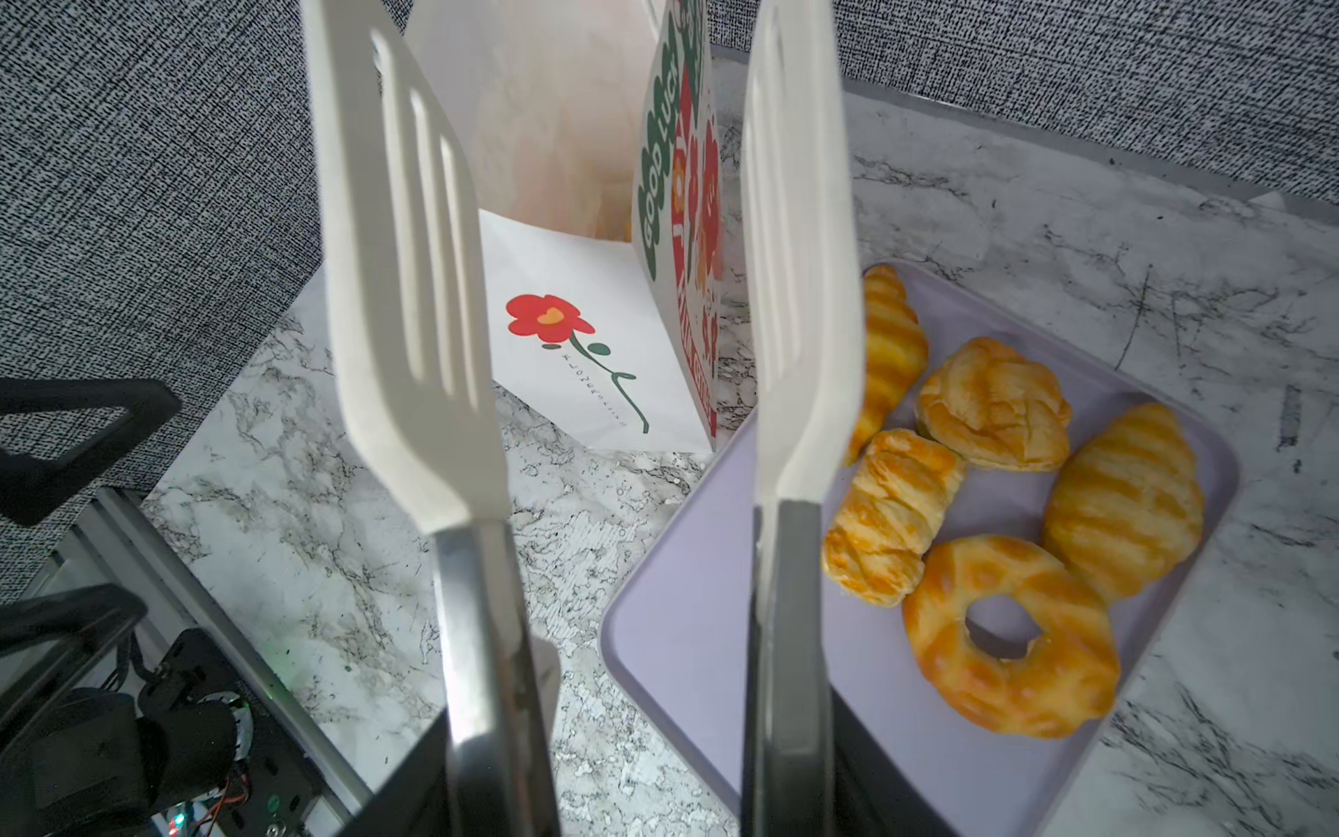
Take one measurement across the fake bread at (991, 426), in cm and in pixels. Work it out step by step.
Physical size ≈ 7.4 cm
Edge pixels: (971, 465), (1028, 360)
Size in the image = √((1028 − 971)² + (465 − 360)²) = 119 px
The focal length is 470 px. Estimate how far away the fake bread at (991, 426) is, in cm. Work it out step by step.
Depth = focal length × physical size ÷ size in the image = 470 × 7.4 ÷ 119 = 29.2 cm
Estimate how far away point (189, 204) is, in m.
0.48
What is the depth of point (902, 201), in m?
0.41
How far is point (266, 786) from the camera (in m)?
0.37
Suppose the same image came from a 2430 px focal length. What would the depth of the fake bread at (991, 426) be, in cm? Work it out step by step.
Depth = focal length × physical size ÷ size in the image = 2430 × 7.4 ÷ 119 = 151.1 cm
